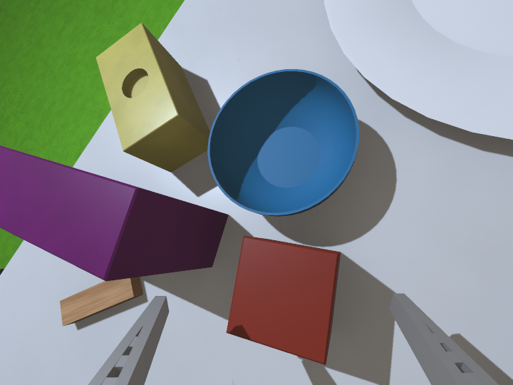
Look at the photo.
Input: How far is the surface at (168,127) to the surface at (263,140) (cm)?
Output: 6.5 centimetres
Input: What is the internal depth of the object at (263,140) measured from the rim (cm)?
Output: 3.2 centimetres
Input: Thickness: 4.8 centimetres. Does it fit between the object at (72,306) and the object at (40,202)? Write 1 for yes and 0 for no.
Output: 0
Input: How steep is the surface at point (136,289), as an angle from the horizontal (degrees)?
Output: 89 deg
